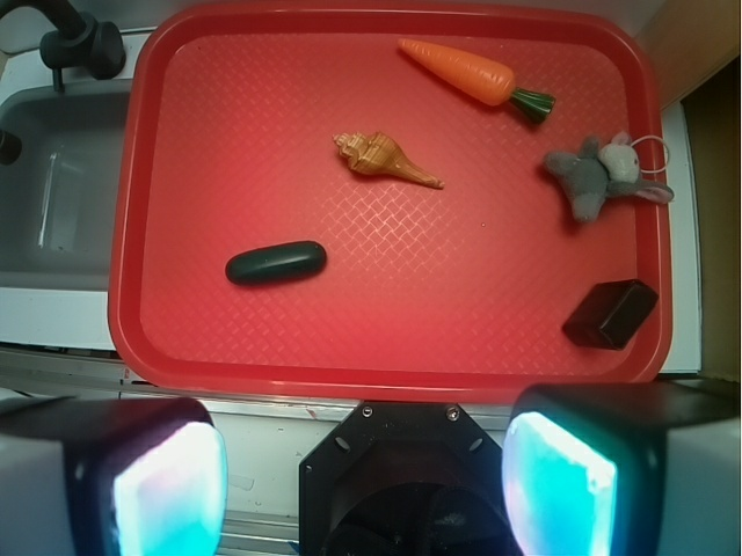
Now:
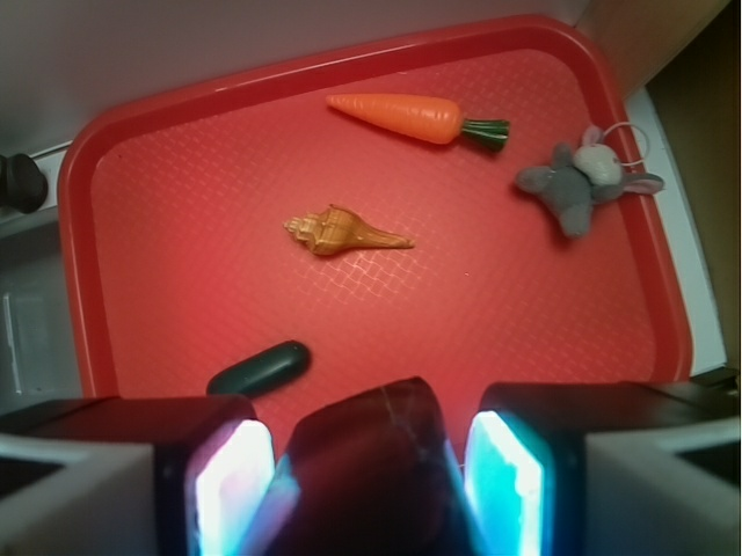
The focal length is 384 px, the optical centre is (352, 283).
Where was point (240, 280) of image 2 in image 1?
[280, 180]
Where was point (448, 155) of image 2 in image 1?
[493, 118]
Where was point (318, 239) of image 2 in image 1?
[361, 155]
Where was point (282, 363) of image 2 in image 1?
[298, 257]
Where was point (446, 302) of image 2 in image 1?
[459, 245]
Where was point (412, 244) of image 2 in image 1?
[441, 186]
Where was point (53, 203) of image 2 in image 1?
[128, 75]
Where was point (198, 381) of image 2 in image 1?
[219, 260]
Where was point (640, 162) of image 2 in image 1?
[662, 171]
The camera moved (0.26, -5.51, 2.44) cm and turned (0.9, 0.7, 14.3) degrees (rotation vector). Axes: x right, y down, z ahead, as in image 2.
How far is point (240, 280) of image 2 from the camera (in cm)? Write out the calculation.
In image 1: (280, 180)
Lens distortion: small
With the camera's turn undone = (280, 180) rotated by (-0.9, -0.7, -14.3) degrees = (253, 208)
Parallax in y = 208 - 280 = -72 px
Pixels from centre = 208 - 283 = -75 px
Depth = (focal length * move down - pixels from centre * move ahead) / parallax = (384 * (-5.51) - (-75) * 2.44) / (-72) = (-2115.84 - (-183)) / (-72) = -1932.84 / (-72) = 26.8 cm
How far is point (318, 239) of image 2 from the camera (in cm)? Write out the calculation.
In image 1: (361, 155)
Lens distortion: small
With the camera's turn undone = (361, 155) rotated by (-0.9, -0.7, -14.3) degrees = (325, 164)
Parallax in y = 164 - 239 = -75 px
Pixels from centre = 164 - 283 = -119 px
Depth = (focal length * move down - pixels from centre * move ahead) / parallax = (384 * (-5.51) - (-119) * 2.44) / (-75) = (-2115.84 - (-290.36)) / (-75) = -1825.48 / (-75) = 24.3 cm
